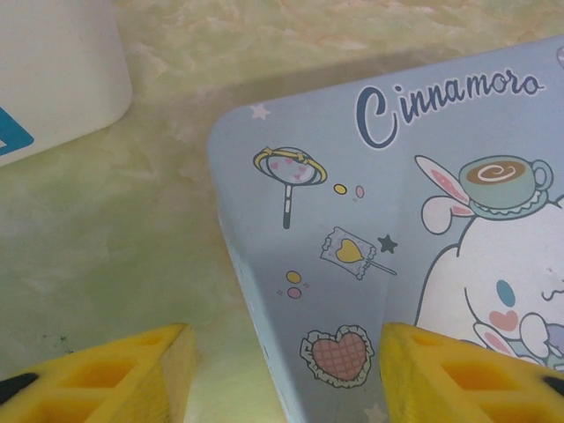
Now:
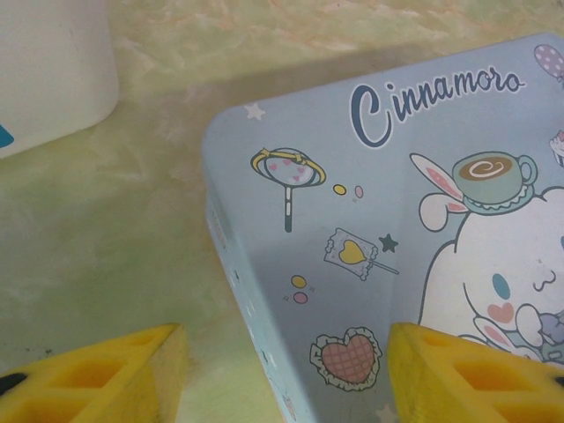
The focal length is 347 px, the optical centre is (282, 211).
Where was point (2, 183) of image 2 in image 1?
[24, 181]
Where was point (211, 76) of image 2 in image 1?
[221, 77]
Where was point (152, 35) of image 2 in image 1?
[166, 39]
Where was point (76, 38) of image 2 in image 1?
[86, 43]
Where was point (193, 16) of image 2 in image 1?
[205, 19]
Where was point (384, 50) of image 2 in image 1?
[396, 48]
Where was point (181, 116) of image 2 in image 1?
[191, 117]
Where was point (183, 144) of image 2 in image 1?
[193, 144]
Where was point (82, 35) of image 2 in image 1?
[92, 41]
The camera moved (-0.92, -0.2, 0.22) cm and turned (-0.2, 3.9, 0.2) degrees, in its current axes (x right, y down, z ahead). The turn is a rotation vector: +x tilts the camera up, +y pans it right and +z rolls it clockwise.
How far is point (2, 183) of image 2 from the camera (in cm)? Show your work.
Match in image 1: (24, 181)
Lens distortion: small
Corrected for the turn = (24, 181) rotated by (0.2, -3.9, -0.2) degrees = (-15, 179)
Disparity in x = -15 − 2 = -17 px
Pixels from centre = -15 − 282 = -297 px
Depth = (focal length × move right − pixels from centre × move ahead) / disparity = (347 × (-0.92) − (-297) × 0.22) / (-17) = (-319.24 − (-65.34)) / (-17) = -253.9 / (-17) = 14.9 cm
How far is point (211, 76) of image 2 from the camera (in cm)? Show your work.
Match in image 1: (221, 77)
Lens distortion: small
Corrected for the turn = (221, 77) rotated by (0.2, -3.9, -0.2) degrees = (196, 74)
Disparity in x = 196 − 211 = -15 px
Pixels from centre = 196 − 282 = -86 px
Depth = (focal length × move right − pixels from centre × move ahead) / disparity = (347 × (-0.92) − (-86) × 0.22) / (-15) = (-319.24 − (-18.92)) / (-15) = -300.32 / (-15) = 20.0 cm
